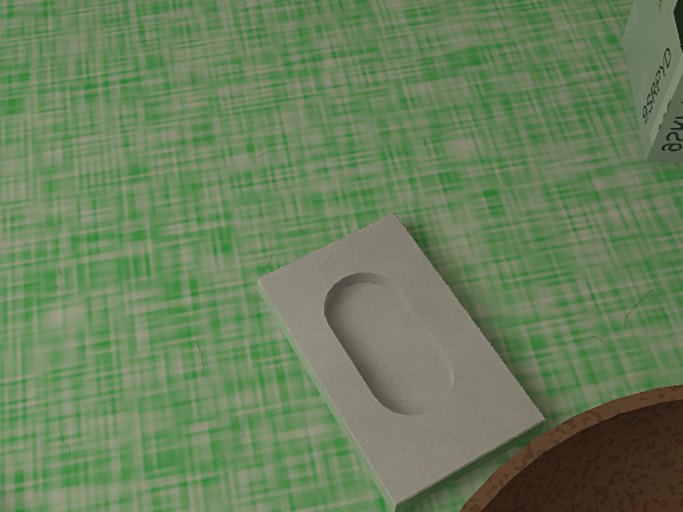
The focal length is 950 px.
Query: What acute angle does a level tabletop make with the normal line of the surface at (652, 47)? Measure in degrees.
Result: 0 deg
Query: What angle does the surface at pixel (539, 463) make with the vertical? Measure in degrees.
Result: 7 deg
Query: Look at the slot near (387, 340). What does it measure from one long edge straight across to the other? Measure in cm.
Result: 2.7 cm
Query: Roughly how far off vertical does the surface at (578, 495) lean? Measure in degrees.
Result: 36 deg
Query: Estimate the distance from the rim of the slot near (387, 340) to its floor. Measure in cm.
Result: 0.7 cm
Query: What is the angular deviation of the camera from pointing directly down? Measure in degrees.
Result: 32 deg
